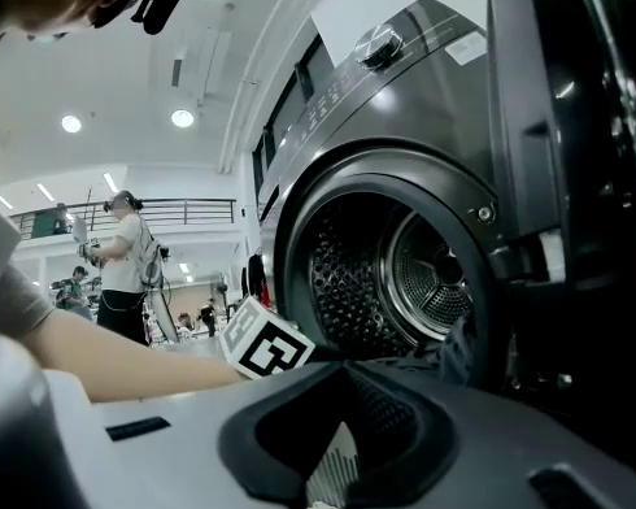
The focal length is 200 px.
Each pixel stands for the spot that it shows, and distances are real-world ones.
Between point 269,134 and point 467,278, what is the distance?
17.060 ft

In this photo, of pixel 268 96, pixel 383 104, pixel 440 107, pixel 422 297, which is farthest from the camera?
pixel 268 96

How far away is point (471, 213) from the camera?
128 millimetres

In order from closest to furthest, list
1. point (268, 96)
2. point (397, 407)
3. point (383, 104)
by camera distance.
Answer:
point (397, 407), point (383, 104), point (268, 96)

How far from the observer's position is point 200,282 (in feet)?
17.154

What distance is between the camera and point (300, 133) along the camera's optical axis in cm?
32.1

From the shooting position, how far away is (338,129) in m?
0.235

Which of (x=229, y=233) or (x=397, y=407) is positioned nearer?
(x=397, y=407)

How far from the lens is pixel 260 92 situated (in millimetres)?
3572

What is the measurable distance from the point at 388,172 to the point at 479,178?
0.100 m

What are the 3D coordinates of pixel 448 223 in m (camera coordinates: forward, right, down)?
(0.146, 0.112, -0.028)

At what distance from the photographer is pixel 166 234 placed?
14.333 ft

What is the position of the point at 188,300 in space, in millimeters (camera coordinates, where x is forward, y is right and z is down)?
(4930, -3606, 1227)

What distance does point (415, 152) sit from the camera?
0.166m

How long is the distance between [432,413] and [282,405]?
2.18 inches

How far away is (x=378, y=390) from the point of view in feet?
0.233

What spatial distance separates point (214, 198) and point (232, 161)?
4.037 feet

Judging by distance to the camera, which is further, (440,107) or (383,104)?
(383,104)

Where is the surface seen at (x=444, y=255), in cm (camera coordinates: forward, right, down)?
(55.5, 40.8, -0.1)

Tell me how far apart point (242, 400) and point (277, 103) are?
5106mm

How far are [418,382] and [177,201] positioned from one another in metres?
6.238

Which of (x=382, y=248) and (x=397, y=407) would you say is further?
(x=382, y=248)

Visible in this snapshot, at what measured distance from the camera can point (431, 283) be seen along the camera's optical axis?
59.8 cm
